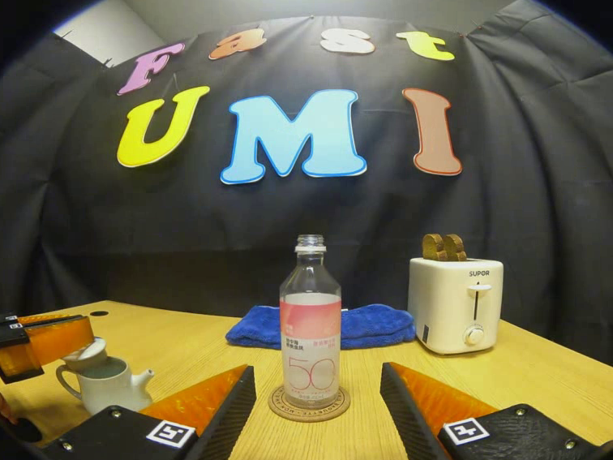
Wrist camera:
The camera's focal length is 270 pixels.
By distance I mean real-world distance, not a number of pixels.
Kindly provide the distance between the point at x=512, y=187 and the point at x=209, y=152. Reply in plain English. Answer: Approximately 785 millimeters.
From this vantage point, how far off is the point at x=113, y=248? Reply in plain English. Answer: I'd estimate 603 millimeters.
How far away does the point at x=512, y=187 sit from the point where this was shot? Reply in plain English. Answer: I'd say 514 millimeters.
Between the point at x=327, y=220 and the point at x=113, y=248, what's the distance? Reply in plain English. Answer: My estimate is 611 millimeters.
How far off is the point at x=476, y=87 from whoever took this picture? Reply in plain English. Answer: That's 556 millimeters.
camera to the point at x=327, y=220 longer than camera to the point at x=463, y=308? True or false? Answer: true
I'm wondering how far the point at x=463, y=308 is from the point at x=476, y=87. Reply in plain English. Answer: Just about 757 millimeters.
